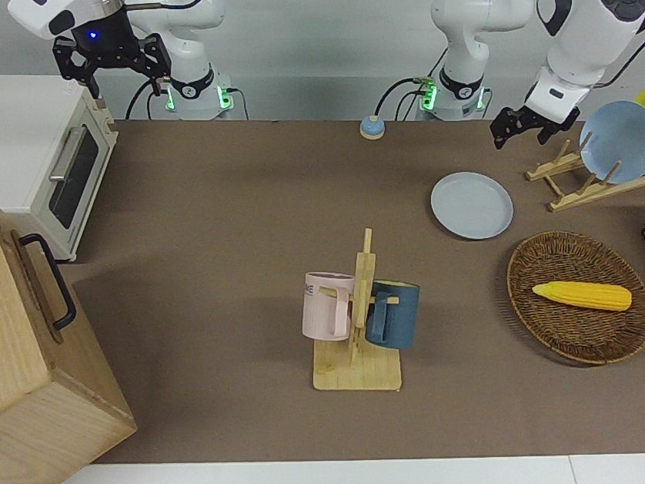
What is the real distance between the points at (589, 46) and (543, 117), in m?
0.161
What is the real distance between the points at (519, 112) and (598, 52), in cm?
18.7
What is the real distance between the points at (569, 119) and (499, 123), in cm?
13.4
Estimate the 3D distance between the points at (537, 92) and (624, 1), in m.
0.161
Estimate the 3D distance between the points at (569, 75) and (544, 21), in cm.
9.3
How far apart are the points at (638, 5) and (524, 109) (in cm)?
23.7
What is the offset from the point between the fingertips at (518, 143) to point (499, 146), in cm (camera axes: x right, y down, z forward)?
-4.6, 0.9, -2.2
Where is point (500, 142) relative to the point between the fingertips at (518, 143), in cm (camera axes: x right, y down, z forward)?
-4.5, 0.2, -2.8
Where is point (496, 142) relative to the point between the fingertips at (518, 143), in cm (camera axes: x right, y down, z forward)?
-5.3, 0.2, -2.5
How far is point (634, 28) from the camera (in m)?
0.638
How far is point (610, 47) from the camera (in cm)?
65.5
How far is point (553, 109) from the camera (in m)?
0.724
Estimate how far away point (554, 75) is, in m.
0.730
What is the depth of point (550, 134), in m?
0.901
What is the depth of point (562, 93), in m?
0.728
